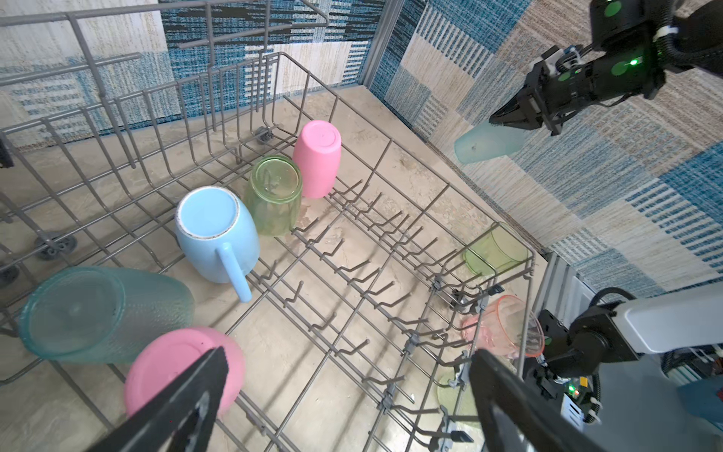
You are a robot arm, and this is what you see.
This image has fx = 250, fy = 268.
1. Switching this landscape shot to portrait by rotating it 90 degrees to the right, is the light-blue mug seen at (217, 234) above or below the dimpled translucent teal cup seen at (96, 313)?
below
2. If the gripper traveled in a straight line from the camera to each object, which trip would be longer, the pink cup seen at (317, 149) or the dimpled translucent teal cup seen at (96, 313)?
the pink cup
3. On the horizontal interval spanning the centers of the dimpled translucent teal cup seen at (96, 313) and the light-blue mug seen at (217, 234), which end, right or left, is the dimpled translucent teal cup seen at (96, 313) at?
left
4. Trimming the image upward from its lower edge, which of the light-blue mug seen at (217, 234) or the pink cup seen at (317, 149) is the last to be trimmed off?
the pink cup
